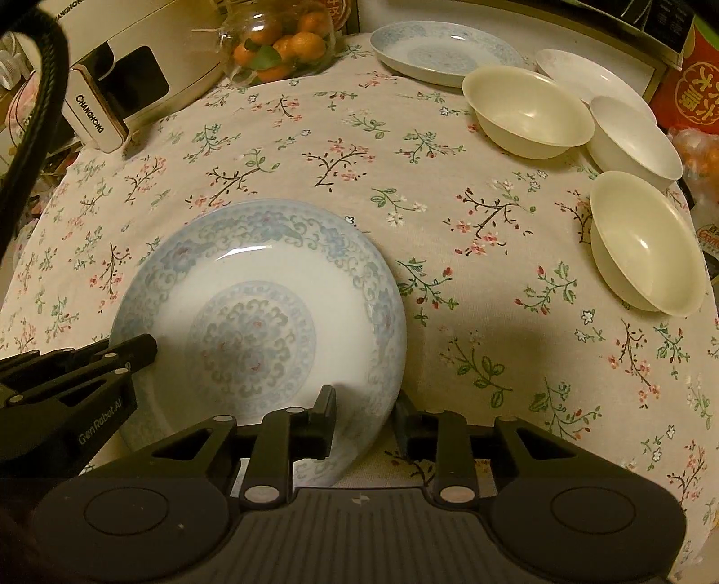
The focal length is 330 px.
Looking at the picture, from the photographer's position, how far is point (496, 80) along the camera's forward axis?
22.4 centimetres

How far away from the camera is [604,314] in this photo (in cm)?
17.8

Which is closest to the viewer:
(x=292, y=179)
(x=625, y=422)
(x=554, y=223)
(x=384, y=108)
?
(x=625, y=422)

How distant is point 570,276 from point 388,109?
0.676 ft

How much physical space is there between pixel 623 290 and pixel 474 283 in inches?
3.98

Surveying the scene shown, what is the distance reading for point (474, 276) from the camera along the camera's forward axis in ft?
0.634

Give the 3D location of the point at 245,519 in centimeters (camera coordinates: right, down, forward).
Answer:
(-2.0, 3.5, 4.7)

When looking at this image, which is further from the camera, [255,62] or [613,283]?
[255,62]

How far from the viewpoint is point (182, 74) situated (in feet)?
0.844

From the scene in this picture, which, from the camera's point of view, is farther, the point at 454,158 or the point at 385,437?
the point at 454,158

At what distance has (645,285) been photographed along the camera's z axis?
183mm

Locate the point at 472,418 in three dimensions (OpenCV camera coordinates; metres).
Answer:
(0.058, 0.054, 0.163)

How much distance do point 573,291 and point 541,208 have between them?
68 millimetres

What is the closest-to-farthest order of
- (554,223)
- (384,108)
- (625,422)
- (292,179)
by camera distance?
(625,422) → (554,223) → (292,179) → (384,108)

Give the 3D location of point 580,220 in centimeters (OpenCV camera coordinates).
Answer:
(16.5, -7.2, 20.5)

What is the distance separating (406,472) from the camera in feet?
0.502

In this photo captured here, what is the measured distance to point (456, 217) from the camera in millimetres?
210

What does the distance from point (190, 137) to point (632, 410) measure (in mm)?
427

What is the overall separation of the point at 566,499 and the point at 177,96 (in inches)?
17.42

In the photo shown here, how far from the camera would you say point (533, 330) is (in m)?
0.178

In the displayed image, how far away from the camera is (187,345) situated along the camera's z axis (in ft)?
0.547

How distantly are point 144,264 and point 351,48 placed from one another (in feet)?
1.128

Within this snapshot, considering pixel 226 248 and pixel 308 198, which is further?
pixel 308 198
